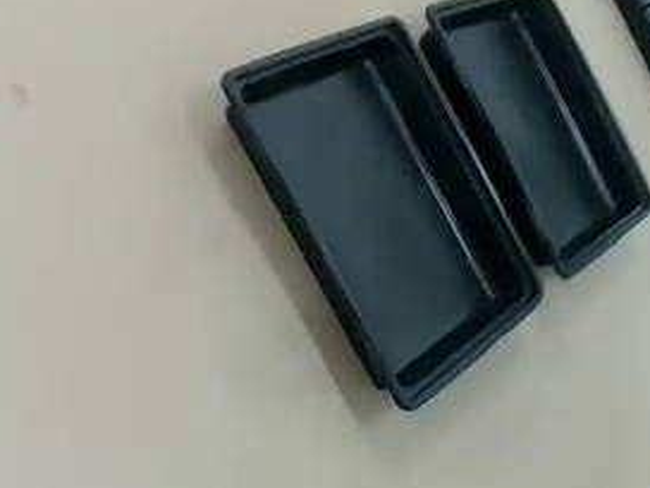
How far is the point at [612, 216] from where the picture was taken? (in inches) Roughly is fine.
24
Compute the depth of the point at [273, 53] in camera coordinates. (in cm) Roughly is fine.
43
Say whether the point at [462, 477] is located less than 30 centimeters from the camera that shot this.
Nope
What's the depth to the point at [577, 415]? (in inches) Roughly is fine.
21
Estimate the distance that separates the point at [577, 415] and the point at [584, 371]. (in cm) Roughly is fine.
3
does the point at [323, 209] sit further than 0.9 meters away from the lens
Nope
